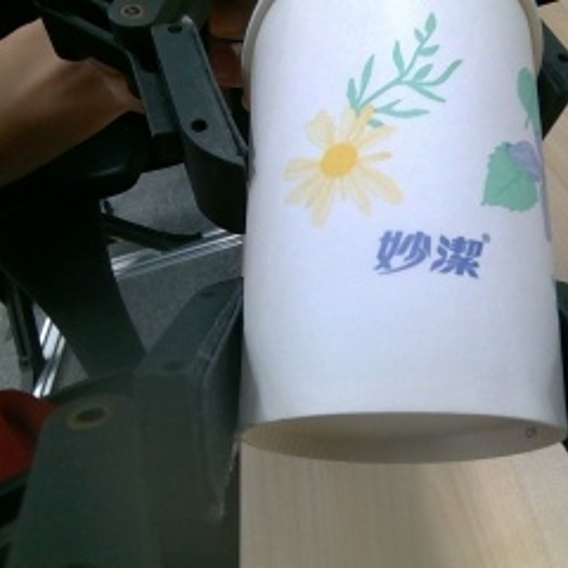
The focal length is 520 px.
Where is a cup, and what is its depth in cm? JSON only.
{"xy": [401, 337], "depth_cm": 6.2}
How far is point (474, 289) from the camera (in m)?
0.065
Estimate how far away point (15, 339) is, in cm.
109.5
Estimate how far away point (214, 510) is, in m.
0.064
